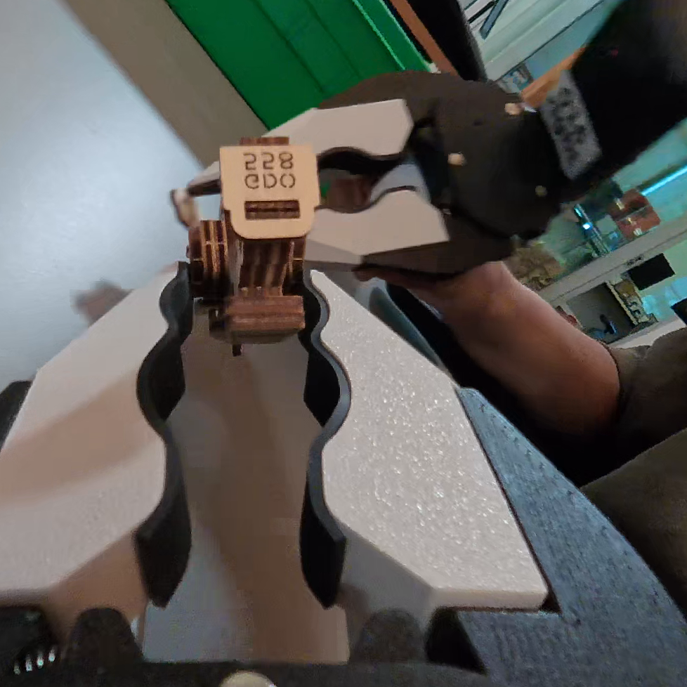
Give me the depth of the surface at 212,558.
[1] 41 centimeters [2] 27 centimeters [3] 18 centimeters
Answer:
[3]
distance from camera to the surface at 548,165?
[1] 11 centimeters [2] 41 centimeters [3] 27 centimeters [4] 17 centimeters
Answer:
[3]
the depth at the surface at 362,449?
[1] 29 centimeters [2] 16 centimeters [3] 8 centimeters
Answer:
[3]
At what distance from the camera does the surface at 225,610 appear?
[1] 33 centimeters [2] 17 centimeters
Answer:
[2]
